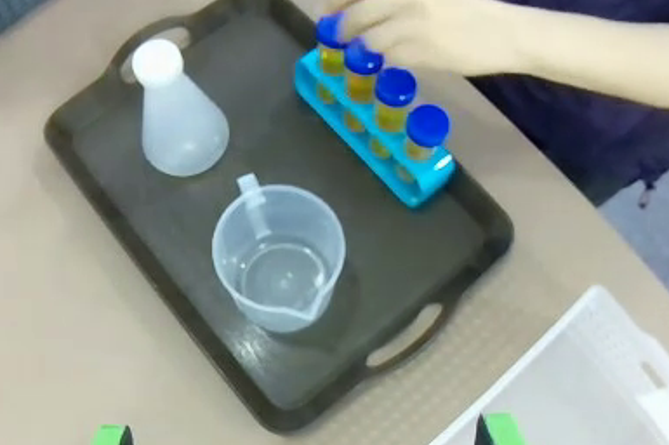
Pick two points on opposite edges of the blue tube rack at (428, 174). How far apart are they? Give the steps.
True size ≈ 17.6 cm
Edge pixels: (304, 56), (438, 190)
Size in the image = sqrt((438 - 304)^2 + (190 - 56)^2) = 190 px
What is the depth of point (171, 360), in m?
0.543
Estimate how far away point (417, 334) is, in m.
0.539
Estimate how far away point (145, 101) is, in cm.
50.8
